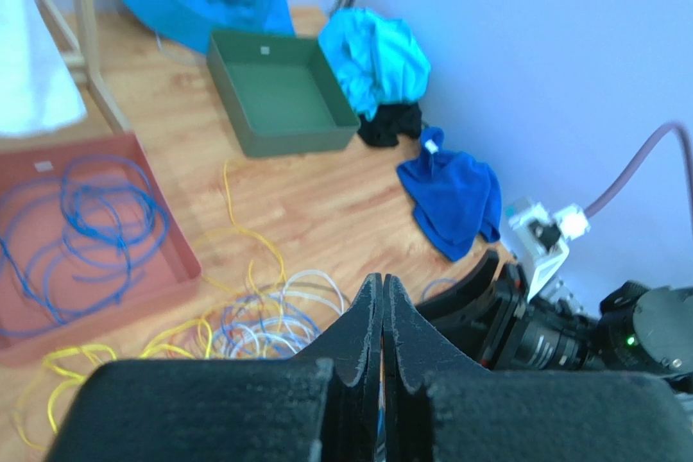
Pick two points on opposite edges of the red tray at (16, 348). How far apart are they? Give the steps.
Physical span ~ 20.6 cm
Opposite edges: (32, 150), (99, 335)
Span in the image = sqrt((99 - 32)**2 + (335 - 150)**2) = 197 px
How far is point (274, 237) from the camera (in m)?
0.569
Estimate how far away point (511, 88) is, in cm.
71.0
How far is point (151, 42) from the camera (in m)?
0.635
